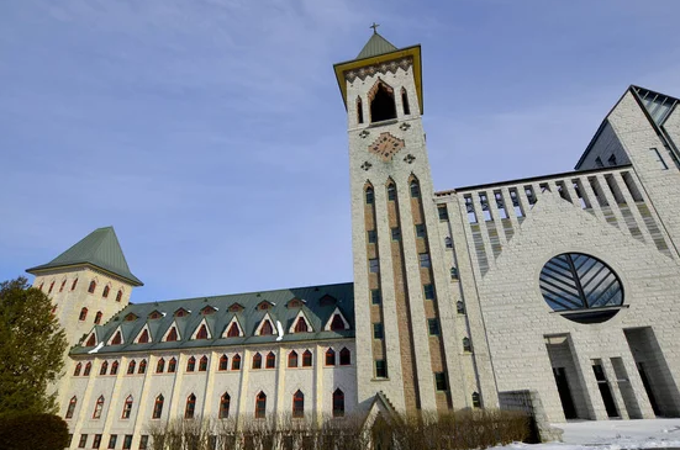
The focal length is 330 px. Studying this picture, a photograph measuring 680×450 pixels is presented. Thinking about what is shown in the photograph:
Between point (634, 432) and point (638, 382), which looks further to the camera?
point (638, 382)

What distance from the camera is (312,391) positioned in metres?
27.7

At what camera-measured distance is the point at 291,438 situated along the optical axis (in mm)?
15163

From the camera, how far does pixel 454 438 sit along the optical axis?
14.9 m

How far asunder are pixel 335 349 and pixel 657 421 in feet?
71.7

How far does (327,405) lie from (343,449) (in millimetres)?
13025

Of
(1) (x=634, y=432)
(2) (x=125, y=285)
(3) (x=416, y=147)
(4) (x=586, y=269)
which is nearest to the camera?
(1) (x=634, y=432)

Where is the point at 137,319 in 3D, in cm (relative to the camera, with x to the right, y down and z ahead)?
(-2366, 1116, 3952)

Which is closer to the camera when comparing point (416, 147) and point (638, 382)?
point (638, 382)

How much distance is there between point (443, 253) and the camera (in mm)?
27478

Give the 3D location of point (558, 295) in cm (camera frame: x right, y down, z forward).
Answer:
(1698, 546, 2519)

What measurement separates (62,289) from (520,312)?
4818cm

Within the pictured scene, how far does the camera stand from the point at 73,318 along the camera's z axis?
124ft

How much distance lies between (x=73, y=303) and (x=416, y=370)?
38405 mm

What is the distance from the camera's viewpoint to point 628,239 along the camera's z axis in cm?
2572

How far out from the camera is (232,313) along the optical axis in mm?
36060

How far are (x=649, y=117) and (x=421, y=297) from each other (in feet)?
97.3

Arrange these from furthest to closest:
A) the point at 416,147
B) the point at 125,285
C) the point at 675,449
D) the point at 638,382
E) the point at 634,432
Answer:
1. the point at 125,285
2. the point at 416,147
3. the point at 638,382
4. the point at 634,432
5. the point at 675,449

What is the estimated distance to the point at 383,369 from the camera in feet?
81.6

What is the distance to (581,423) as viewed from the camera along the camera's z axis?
66.6 feet

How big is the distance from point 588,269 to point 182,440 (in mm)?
29729

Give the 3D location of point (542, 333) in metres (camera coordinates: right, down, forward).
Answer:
(14.79, 7.92, 23.66)

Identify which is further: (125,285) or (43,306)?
(125,285)
